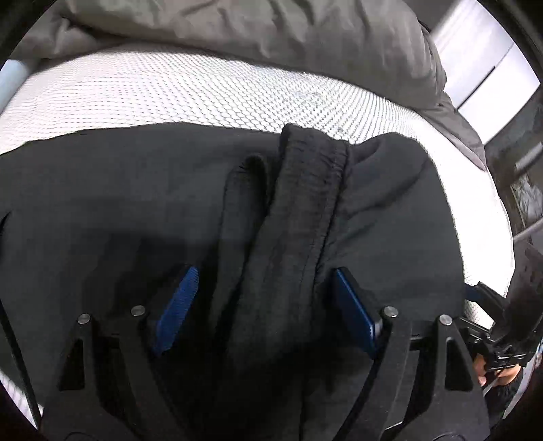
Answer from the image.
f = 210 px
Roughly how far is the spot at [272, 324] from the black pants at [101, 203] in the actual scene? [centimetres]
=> 14.3 centimetres
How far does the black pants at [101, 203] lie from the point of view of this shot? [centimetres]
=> 11.9 centimetres
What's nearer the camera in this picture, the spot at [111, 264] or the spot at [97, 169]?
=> The spot at [111, 264]
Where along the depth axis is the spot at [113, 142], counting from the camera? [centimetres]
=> 14.1 centimetres
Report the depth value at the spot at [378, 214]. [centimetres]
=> 14.0 centimetres
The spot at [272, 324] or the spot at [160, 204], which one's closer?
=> The spot at [272, 324]
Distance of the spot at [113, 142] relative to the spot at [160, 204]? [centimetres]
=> 8.7 centimetres
